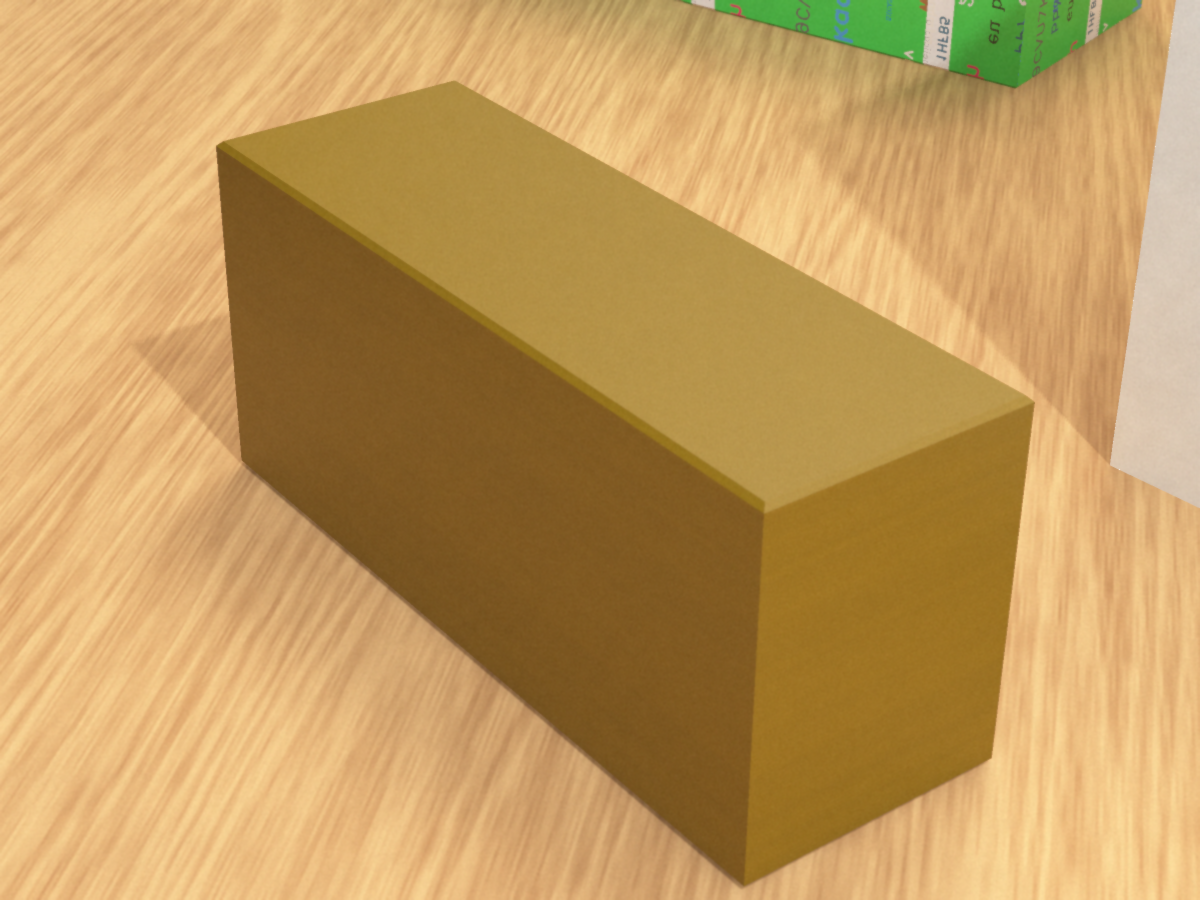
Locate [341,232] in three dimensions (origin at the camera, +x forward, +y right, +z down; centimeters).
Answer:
(34.9, -3.9, -3.3)

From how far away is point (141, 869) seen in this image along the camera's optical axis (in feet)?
1.034

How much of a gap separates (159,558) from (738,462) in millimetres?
128

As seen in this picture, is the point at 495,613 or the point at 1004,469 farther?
the point at 495,613

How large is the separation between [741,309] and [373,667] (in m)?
0.082

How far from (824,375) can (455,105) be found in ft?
0.350

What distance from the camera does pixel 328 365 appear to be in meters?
0.366

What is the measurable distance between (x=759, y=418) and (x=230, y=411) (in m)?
0.151

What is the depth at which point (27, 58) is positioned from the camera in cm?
56.9

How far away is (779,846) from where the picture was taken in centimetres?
31.3

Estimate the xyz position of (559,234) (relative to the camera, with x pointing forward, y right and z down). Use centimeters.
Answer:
(34.6, -0.6, -3.2)

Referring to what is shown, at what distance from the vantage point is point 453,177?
0.363 metres

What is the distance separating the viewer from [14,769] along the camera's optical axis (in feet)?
1.093

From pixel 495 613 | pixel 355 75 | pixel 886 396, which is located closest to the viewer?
pixel 886 396

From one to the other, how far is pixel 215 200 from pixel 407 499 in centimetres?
16.3

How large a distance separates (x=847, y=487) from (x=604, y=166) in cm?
9.7

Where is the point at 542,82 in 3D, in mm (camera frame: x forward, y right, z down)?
(559, -14, -88)

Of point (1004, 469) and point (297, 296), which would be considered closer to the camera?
point (1004, 469)

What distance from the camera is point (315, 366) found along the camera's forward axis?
14.57 inches

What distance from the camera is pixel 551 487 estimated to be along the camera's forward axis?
321mm

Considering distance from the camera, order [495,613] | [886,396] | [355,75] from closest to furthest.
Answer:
[886,396]
[495,613]
[355,75]

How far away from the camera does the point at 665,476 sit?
297mm
